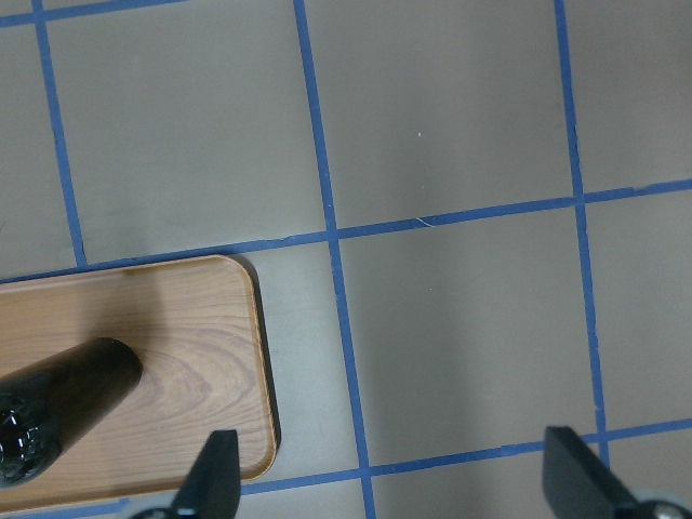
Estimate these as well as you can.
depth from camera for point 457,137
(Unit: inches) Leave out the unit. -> 18.9
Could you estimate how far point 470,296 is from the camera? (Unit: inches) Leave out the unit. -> 19.4
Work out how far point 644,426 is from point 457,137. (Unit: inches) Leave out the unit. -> 13.6
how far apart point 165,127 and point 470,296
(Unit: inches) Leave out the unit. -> 13.2
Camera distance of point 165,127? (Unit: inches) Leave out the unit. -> 18.7
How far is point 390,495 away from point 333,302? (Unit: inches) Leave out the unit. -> 8.1
